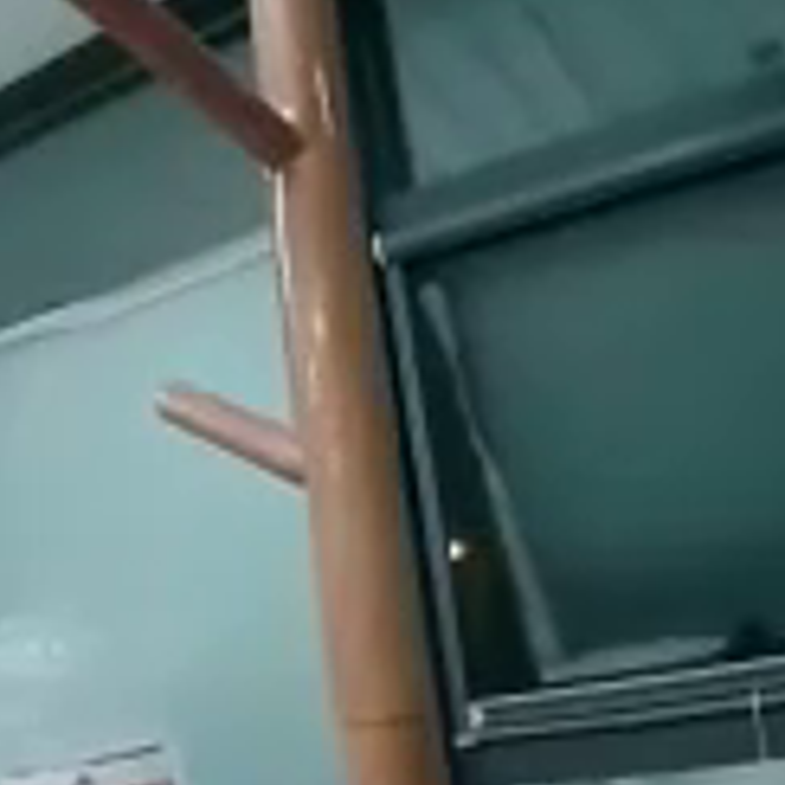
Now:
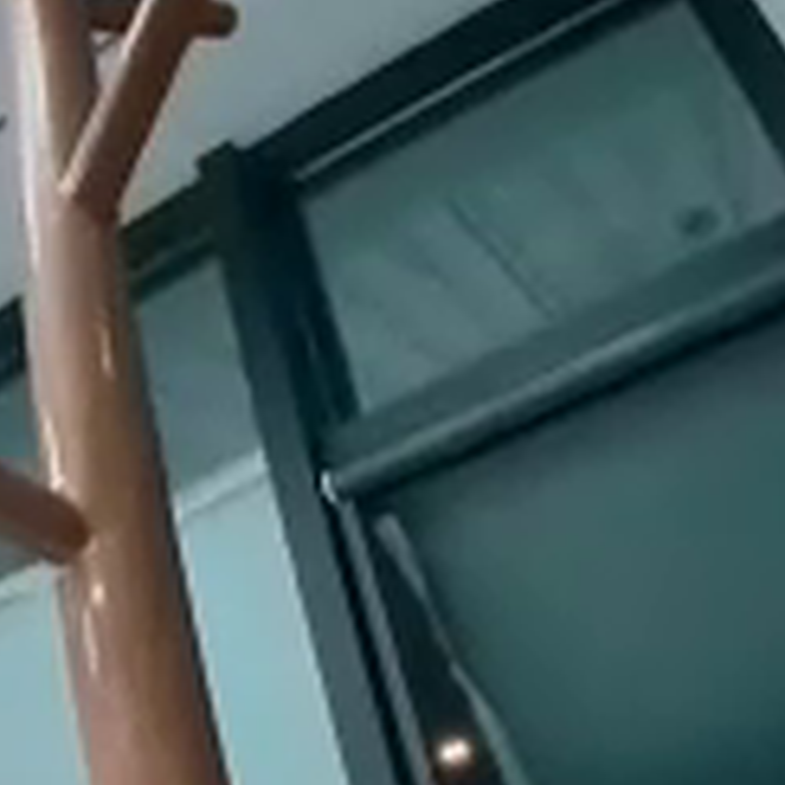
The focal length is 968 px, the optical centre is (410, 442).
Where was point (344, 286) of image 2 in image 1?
[411, 60]
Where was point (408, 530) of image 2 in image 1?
[448, 299]
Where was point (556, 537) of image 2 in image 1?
[586, 324]
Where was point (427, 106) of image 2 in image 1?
out of view
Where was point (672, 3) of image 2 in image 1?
out of view
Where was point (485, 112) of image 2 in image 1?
out of view
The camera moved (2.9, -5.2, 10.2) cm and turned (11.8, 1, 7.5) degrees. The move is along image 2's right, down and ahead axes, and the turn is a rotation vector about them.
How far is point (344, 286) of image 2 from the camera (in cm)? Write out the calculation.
Match in image 1: (411, 60)
Lens distortion: too large to triangulate
Depth by eye ≈ 186.5 cm
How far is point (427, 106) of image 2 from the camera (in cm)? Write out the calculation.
Match in image 1: out of view, so can't triangulate
Depth by eye ≈ 178.7 cm
